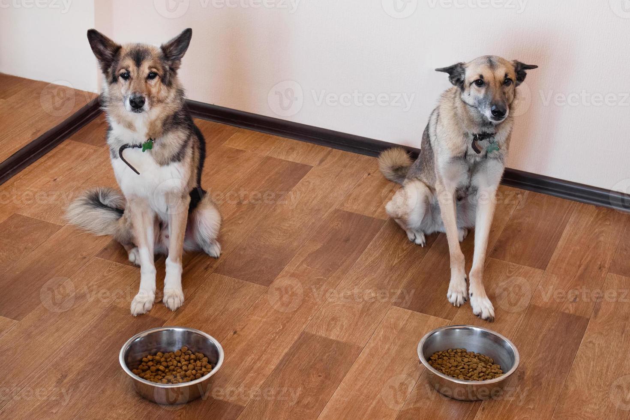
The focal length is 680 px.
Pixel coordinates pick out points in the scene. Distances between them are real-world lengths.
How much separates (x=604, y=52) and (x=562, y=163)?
619 millimetres

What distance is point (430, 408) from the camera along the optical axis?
2.41 meters

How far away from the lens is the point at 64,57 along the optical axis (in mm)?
4184

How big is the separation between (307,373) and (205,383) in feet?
1.31

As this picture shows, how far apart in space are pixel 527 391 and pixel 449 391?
31cm

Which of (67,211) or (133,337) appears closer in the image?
(133,337)

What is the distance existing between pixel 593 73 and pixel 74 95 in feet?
9.88

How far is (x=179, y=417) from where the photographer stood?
233 cm

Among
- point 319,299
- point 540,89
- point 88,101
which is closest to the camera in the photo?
point 319,299

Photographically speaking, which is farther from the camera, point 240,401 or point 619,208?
point 619,208

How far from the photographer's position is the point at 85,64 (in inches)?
166

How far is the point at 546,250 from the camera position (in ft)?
10.8

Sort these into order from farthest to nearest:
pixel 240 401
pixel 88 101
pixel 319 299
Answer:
pixel 88 101
pixel 319 299
pixel 240 401

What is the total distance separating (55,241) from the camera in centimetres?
320

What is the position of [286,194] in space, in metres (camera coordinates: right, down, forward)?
(-0.15, -0.08, 3.63)

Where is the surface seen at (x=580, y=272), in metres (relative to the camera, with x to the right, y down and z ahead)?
(1.22, 0.29, 3.15)

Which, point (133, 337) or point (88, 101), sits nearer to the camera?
point (133, 337)

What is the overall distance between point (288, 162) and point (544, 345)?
180cm

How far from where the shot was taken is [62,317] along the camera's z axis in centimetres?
276

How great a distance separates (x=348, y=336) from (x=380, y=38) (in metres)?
1.76

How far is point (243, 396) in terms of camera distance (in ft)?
8.00

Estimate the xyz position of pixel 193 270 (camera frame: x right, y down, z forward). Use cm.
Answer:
(-55, 27, 308)

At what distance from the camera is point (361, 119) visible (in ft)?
13.1
